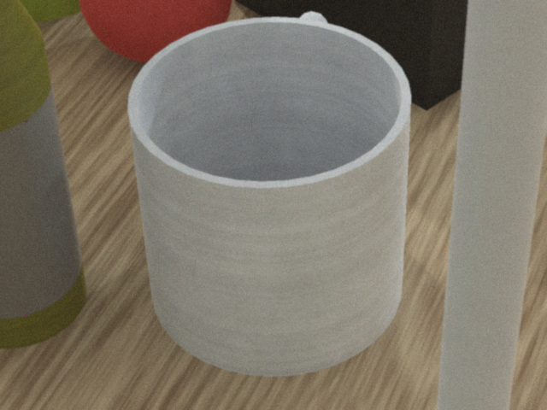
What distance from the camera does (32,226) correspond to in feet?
1.409

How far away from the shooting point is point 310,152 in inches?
19.37

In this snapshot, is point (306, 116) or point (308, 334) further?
point (306, 116)

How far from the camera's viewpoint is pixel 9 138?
15.92 inches

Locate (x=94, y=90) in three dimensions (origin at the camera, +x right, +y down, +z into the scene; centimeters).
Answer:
(-7.7, -4.9, 57.1)

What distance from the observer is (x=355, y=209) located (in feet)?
1.339

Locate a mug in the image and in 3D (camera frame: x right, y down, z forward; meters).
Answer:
[273,240], at (0.000, 0.011, 0.406)

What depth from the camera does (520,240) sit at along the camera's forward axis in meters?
0.227

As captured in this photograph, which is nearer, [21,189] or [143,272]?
[21,189]

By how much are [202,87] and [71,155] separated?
9.4 cm

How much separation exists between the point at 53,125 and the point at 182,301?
0.072 m

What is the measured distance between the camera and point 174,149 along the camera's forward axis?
471mm

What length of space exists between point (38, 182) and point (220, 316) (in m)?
0.072

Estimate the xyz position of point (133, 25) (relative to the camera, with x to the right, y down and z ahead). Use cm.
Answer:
(-5.7, -7.4, 54.8)

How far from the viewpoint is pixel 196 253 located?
16.47 inches

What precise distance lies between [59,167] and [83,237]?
2.89 inches

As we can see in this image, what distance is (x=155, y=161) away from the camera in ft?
1.333

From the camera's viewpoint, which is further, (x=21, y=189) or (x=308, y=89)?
(x=308, y=89)
